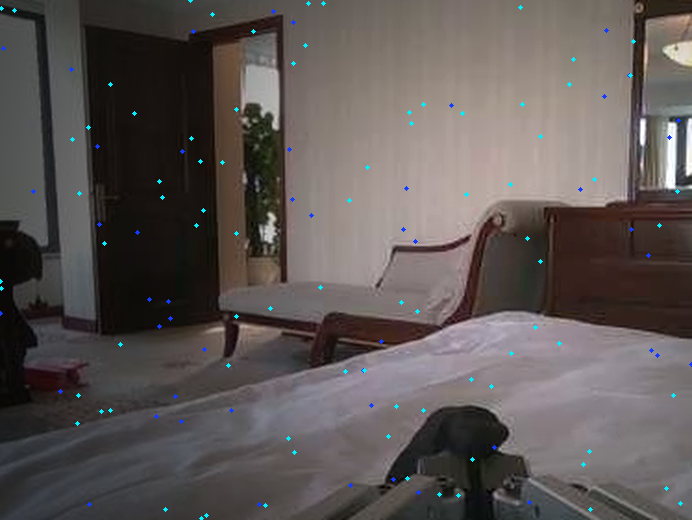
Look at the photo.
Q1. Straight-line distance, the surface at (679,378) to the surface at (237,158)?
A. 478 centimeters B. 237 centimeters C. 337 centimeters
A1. A. 478 centimeters

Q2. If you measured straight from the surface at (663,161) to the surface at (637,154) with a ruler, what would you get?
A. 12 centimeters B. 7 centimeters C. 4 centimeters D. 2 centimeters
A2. A. 12 centimeters

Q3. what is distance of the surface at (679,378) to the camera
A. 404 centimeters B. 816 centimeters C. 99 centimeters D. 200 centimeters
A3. C. 99 centimeters

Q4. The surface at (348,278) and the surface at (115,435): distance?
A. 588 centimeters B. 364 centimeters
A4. B. 364 centimeters

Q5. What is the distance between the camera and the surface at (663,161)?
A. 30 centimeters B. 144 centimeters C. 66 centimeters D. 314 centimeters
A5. D. 314 centimeters

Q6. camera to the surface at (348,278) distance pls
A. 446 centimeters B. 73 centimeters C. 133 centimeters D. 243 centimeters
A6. A. 446 centimeters

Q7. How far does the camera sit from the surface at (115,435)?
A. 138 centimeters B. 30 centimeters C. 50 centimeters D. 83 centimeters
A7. D. 83 centimeters

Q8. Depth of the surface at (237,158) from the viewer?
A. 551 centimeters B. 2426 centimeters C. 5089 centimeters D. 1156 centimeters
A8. A. 551 centimeters

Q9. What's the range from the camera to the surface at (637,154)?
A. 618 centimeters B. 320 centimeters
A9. B. 320 centimeters

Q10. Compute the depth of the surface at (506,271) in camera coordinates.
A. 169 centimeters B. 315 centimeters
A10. B. 315 centimeters

